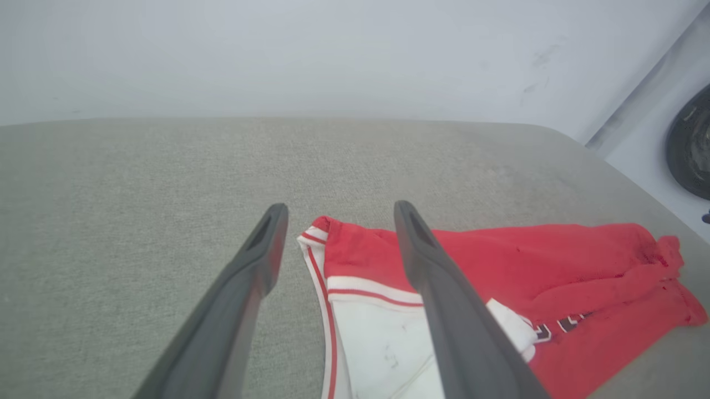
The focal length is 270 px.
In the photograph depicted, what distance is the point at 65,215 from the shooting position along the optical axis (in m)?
0.228

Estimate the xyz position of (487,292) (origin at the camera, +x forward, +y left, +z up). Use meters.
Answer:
(0.249, -0.122, -0.096)

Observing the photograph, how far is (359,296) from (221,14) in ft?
1.708

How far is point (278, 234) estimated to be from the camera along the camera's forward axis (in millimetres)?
88

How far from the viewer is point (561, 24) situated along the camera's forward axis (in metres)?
0.665

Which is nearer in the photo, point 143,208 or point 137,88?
point 143,208

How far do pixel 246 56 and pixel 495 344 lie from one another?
23.60 inches

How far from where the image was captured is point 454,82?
2.284 feet

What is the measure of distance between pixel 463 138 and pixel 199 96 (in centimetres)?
52.1

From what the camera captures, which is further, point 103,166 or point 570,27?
point 570,27

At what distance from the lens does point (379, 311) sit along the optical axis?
0.207 meters

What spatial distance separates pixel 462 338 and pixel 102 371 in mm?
223

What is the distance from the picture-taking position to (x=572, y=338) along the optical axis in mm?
232

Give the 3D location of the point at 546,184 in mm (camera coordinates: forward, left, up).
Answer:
(409, -292, 7)

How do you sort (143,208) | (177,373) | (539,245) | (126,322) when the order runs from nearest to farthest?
(177,373), (126,322), (143,208), (539,245)

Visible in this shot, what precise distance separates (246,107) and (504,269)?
56.6cm

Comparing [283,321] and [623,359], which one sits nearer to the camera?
[283,321]

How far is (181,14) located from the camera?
0.447 meters

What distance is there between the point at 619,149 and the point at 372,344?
131.0cm

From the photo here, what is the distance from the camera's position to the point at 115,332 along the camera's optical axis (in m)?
0.174

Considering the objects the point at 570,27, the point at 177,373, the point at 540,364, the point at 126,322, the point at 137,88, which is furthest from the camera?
the point at 570,27

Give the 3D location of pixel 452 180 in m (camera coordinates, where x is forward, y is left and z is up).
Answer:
(0.368, -0.132, 0.012)

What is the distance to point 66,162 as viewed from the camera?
27.6 centimetres
